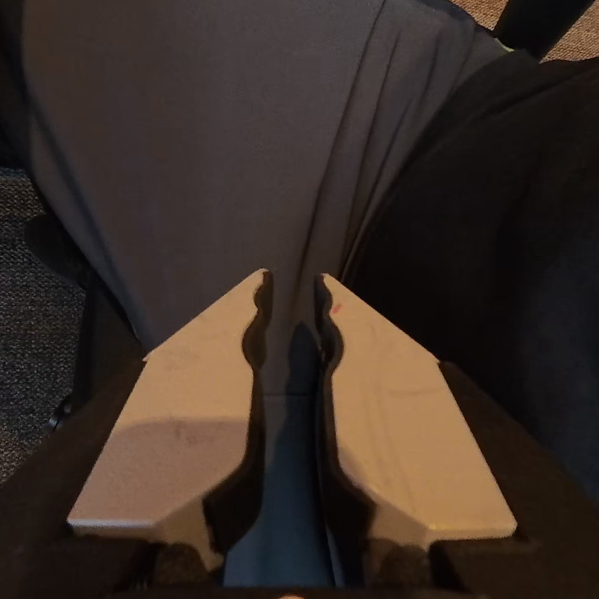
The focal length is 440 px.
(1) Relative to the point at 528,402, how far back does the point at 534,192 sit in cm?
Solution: ~2.4 cm
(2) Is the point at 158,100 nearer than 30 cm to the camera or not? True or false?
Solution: true
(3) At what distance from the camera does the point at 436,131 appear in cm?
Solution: ~22.2 cm
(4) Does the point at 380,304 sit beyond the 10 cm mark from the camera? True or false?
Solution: true
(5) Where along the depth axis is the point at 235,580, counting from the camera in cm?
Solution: ~16.7 cm
